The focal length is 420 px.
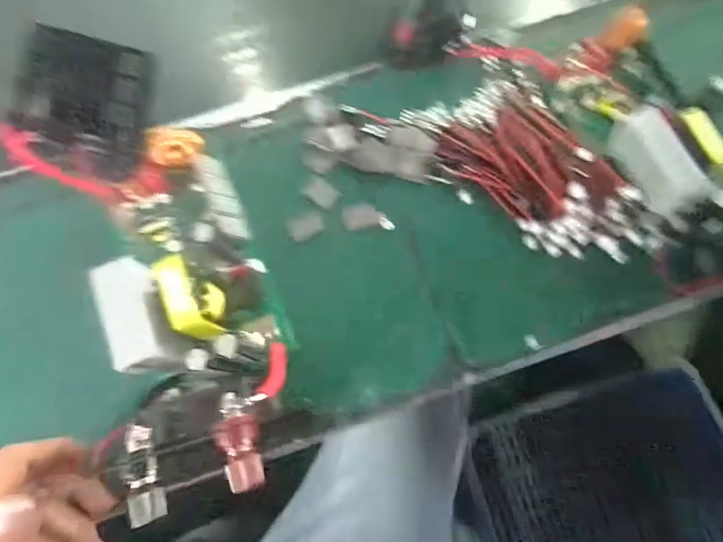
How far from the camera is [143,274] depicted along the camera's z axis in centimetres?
27.9

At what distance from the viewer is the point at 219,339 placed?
0.273 meters

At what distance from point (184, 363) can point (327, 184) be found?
16.5cm

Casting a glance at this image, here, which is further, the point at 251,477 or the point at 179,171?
the point at 179,171

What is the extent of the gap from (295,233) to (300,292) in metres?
0.047

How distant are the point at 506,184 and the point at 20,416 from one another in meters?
0.519

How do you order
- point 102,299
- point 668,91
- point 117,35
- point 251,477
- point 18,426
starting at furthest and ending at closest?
point 117,35 > point 18,426 > point 668,91 > point 102,299 > point 251,477

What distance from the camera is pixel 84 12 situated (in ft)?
2.649

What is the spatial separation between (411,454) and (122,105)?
1.401 ft

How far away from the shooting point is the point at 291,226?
331 mm

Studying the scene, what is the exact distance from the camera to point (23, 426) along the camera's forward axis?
1.502 feet

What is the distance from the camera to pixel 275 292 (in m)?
0.319

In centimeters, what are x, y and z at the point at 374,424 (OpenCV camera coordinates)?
(1.6, 17.6, 48.3)

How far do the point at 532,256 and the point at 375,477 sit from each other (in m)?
0.307

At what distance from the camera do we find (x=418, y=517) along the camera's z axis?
1.475 feet

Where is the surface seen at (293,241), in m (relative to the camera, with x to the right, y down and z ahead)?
(-0.050, -0.023, 0.329)

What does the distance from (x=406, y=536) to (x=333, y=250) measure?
32.4 centimetres

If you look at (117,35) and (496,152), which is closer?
(496,152)

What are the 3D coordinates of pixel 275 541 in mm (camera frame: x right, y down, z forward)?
(-89, 286, 455)

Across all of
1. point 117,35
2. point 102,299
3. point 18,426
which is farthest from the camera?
point 117,35

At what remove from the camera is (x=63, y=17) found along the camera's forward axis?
78.4 centimetres

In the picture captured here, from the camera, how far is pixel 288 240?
32.9cm

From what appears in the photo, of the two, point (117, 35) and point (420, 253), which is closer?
point (420, 253)
